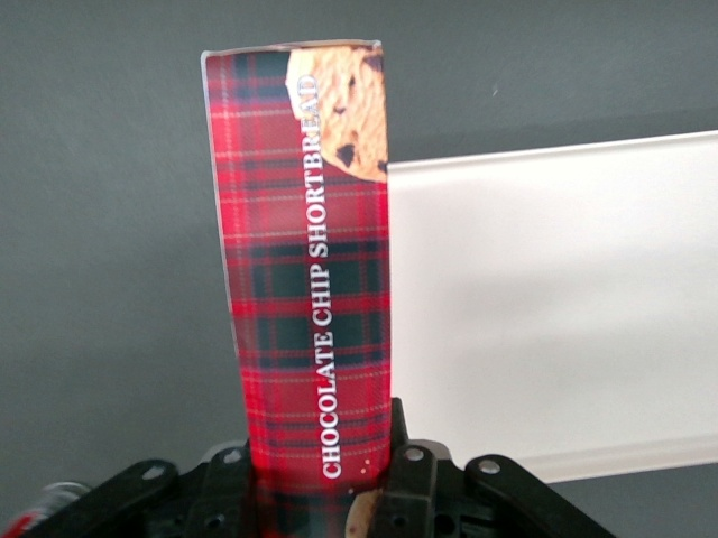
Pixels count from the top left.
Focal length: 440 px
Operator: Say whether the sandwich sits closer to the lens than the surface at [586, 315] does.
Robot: No sandwich in this image
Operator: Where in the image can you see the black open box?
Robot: Not found
Operator: Of the two, the surface at [283, 149] and the surface at [665, 464], which is closest to the camera?
Robot: The surface at [283, 149]
Operator: Is the surface at [51, 385] more than 27 cm from where the picture was taken?
Robot: Yes
Operator: Point to the red cookie box, then give the depth in cm.
Robot: [309, 263], 10.2 cm
